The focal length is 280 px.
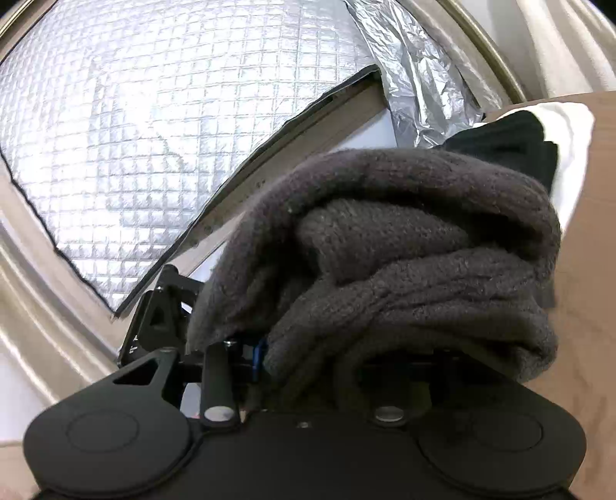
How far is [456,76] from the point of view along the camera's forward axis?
0.894 meters

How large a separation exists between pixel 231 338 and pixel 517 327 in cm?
10.0

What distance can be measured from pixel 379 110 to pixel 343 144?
0.785 feet

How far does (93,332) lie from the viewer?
0.843 meters

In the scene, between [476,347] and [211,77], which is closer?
[476,347]

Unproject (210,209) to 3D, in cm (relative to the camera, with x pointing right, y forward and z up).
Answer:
(-29.8, 88.5, 18.3)

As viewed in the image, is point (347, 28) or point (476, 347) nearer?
point (476, 347)

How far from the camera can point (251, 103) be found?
2.509 ft

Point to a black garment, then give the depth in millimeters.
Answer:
(512,142), 270 millimeters

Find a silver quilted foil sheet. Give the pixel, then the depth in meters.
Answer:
(154, 134), 0.751 meters

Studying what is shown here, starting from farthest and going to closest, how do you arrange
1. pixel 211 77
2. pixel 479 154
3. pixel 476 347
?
1. pixel 211 77
2. pixel 479 154
3. pixel 476 347

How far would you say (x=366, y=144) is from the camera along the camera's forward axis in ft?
3.435

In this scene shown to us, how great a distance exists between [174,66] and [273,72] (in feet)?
1.094

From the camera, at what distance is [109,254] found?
0.819 meters

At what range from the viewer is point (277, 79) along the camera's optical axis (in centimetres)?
76.2

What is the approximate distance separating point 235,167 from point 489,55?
1.201 metres

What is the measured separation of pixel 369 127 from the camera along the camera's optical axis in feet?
3.399

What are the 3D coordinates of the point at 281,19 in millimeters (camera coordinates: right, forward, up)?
(-73, 721, 855)

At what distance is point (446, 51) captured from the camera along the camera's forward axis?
2.754 feet
